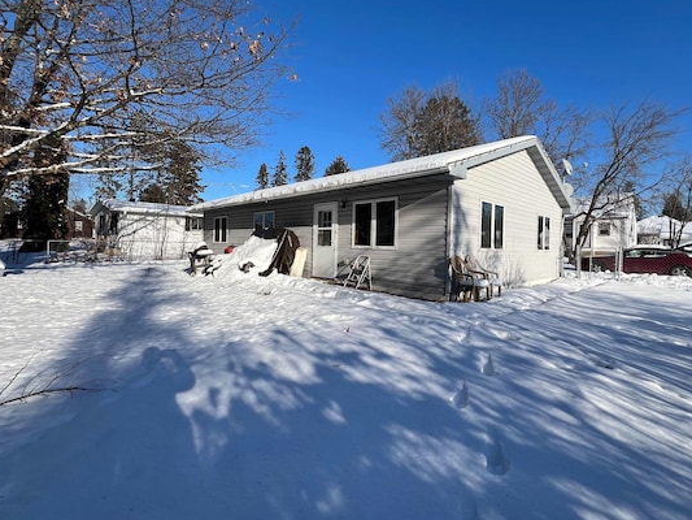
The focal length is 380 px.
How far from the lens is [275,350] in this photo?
179 inches

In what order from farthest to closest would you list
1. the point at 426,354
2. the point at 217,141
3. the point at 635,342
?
1. the point at 217,141
2. the point at 635,342
3. the point at 426,354

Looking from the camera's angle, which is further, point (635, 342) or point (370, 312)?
point (370, 312)

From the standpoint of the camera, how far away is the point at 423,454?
2.58m

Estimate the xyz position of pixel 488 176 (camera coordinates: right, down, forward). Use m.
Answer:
(3.59, -2.12, 9.45)

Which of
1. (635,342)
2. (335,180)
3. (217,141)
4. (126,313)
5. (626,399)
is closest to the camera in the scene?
(626,399)

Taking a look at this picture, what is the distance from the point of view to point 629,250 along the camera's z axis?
672 inches

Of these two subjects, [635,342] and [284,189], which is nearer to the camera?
[635,342]

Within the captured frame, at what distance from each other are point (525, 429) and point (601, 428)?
0.62 m

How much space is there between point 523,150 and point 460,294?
17.3 feet

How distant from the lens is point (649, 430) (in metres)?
2.99

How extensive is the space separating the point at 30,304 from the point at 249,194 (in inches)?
322

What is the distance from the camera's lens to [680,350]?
5.06m

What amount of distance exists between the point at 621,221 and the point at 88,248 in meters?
34.4

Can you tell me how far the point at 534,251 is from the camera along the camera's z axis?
40.2 feet

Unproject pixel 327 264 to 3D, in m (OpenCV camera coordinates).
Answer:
(-0.54, 0.11, 11.15)

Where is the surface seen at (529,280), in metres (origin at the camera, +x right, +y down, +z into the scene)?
(5.72, 0.60, 11.91)

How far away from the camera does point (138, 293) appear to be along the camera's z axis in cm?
912

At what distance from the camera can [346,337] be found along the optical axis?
5132mm

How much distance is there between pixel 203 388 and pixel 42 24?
17.3 feet

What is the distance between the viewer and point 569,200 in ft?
45.0

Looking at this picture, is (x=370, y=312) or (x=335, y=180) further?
(x=335, y=180)

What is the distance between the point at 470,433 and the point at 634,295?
9.69 metres
